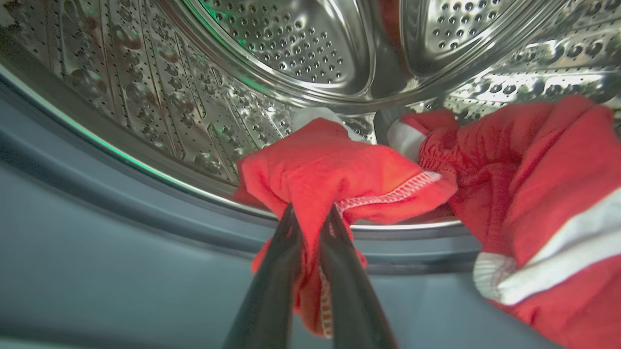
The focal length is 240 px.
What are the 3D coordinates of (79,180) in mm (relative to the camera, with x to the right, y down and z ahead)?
(-120, 5, 118)

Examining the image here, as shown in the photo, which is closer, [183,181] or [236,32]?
[183,181]

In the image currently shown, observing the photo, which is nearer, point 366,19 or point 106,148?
point 106,148

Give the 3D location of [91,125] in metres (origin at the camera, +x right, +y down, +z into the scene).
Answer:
(-0.126, -0.026, 0.130)

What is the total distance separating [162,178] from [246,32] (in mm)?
265

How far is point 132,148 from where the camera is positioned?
147mm

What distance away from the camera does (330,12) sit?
31.3 cm

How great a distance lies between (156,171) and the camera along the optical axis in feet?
0.506

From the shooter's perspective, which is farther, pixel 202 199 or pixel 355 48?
pixel 355 48

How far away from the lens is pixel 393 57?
330 millimetres

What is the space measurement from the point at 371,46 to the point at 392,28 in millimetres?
35

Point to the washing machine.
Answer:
(291, 43)

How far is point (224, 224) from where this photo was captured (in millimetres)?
168

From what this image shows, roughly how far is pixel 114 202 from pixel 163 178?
1.30 inches

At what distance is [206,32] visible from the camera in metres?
0.309

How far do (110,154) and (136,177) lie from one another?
19 mm

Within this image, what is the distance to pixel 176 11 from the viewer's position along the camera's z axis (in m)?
0.277

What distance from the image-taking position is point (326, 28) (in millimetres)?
328
